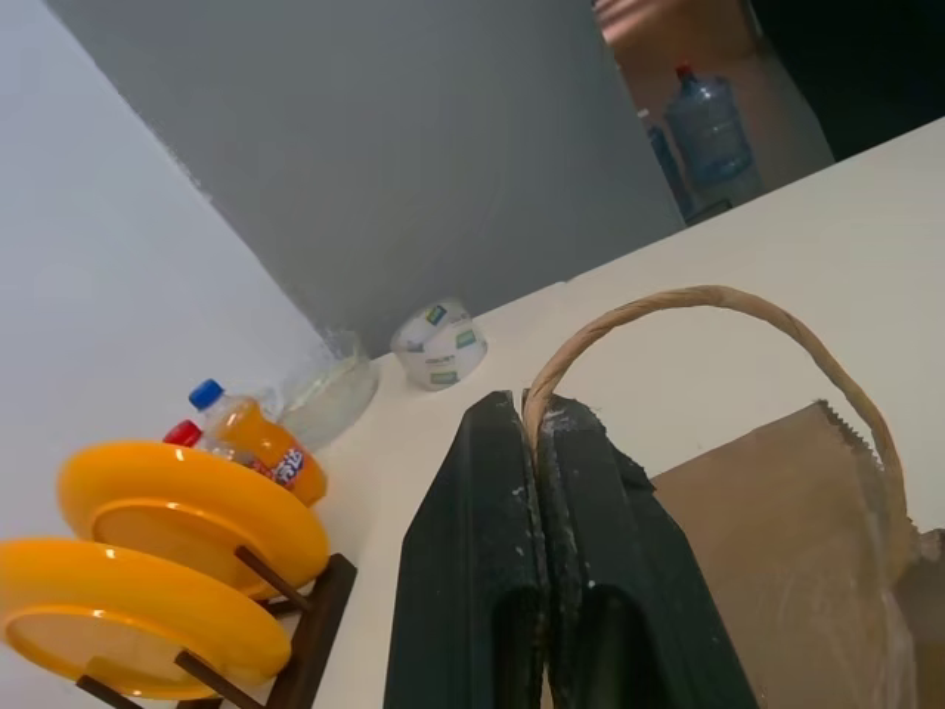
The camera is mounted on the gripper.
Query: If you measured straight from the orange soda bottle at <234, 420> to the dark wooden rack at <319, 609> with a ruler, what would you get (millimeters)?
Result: Best guess: 193 mm.
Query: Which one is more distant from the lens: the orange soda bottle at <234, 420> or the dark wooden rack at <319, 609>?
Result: The orange soda bottle.
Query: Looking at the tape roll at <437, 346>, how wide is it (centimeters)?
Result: 8.7 cm, roughly.
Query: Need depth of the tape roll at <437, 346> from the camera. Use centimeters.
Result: Approximately 59.1 cm.
